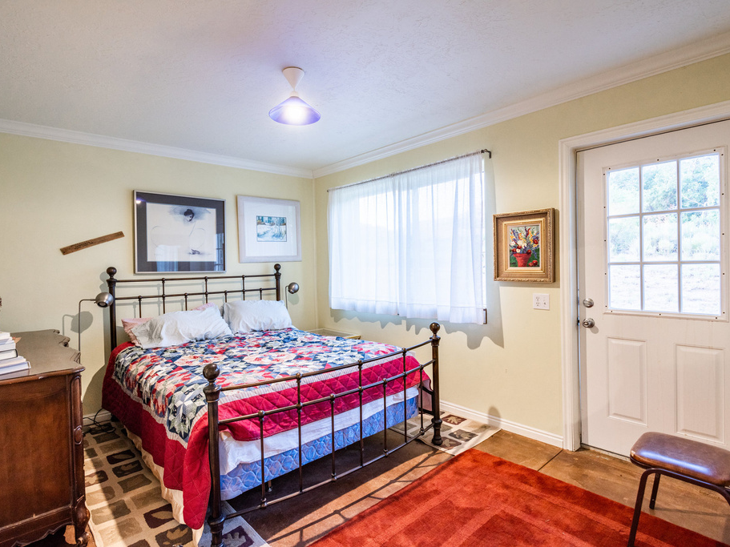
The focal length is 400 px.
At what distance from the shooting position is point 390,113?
10.4 ft

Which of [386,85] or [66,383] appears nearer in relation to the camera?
[66,383]

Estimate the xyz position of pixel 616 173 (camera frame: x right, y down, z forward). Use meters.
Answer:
(1.68, -0.67, 2.71)

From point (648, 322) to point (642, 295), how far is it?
0.17 metres

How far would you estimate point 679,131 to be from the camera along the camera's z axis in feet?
8.07

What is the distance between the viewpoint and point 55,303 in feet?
10.8

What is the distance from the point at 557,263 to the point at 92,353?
3.89m

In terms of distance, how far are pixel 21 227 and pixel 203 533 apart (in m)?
2.84

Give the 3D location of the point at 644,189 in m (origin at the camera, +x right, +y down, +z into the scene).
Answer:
(1.79, -0.54, 2.60)

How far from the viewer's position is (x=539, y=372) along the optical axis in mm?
2991

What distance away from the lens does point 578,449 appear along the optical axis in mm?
2867

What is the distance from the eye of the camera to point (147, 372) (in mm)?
2630

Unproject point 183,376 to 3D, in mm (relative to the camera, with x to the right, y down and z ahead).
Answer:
(-1105, 627, 2390)

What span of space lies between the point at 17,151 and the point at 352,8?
305 cm

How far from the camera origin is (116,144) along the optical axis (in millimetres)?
3560

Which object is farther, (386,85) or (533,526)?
(386,85)

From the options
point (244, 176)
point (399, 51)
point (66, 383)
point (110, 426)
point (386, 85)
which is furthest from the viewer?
point (244, 176)

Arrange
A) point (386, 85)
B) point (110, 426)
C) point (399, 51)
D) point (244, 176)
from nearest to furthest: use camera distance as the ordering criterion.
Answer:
point (399, 51), point (386, 85), point (110, 426), point (244, 176)

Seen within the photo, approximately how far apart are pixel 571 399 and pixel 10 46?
13.1 ft

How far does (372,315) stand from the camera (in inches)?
170

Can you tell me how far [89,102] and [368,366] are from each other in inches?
105

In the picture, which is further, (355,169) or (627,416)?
(355,169)

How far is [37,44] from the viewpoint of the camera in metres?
2.04
